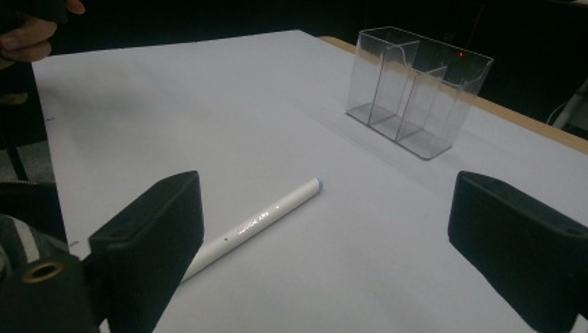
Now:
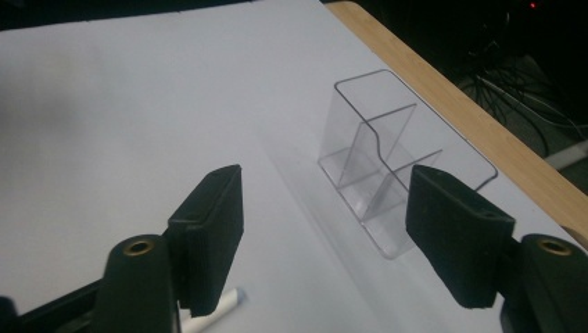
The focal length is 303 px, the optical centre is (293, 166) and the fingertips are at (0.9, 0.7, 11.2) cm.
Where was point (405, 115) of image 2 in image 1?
[416, 49]
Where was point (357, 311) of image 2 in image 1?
[416, 191]
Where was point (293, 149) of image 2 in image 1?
[322, 109]
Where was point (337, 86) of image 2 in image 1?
[361, 33]
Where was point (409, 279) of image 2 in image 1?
[448, 171]
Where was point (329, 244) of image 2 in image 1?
[376, 156]
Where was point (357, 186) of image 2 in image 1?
[383, 123]
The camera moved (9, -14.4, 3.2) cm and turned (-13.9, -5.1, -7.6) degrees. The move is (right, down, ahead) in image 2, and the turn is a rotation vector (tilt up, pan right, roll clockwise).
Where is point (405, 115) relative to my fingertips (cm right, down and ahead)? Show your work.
In image 1: (416, 49)
Lens distortion: small
Without the rotation = (416, 49) rotated by (13.9, 5.1, 7.6) degrees = (491, -31)
Shift in y = -31 - 115 = -146 px
Pixels from centre = -31 - 166 = -197 px
Depth = (focal length * move down - pixels from centre * move ahead) / shift = (303 * (-14.4) - (-197) * 3.2) / (-146) = (-4363.2 - (-630.4)) / (-146) = -3732.8 / (-146) = 25.6 cm
Right of the camera = (x - centre x) * depth / focal length = (405 - 293) * 25.6 / 303 = 9.5 cm
Down from the camera = (y - centre y) * depth / focal length = (115 - 166) * 25.6 / 303 = -4.3 cm
Offset = (right, down, depth) - fingertips = (9.5, -4.3, 25.6) - (0.9, 0.7, 11.2) = (8.6, -5.0, 14.4) cm
Is that point where the fingertips would close? no
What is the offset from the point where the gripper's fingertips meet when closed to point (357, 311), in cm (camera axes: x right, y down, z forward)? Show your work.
In image 1: (416, 191)
Lens distortion: small
Without the rotation = (416, 191) rotated by (13.9, 5.1, 7.6) degrees = (449, 135)
Shift in y = 135 - 311 = -176 px
Pixels from centre = 135 - 166 = -31 px
Depth = (focal length * move down - pixels from centre * move ahead) / shift = (303 * (-14.4) - (-31) * 3.2) / (-176) = (-4363.2 - (-99.2)) / (-176) = -4264 / (-176) = 24.2 cm
Right of the camera = (x - centre x) * depth / focal length = (357 - 293) * 24.2 / 303 = 5.1 cm
Down from the camera = (y - centre y) * depth / focal length = (311 - 166) * 24.2 / 303 = 11.6 cm
Offset = (right, down, depth) - fingertips = (5.1, 11.6, 24.2) - (0.9, 0.7, 11.2) = (4.2, 10.9, 13.0) cm
Is that point where the fingertips would close? no
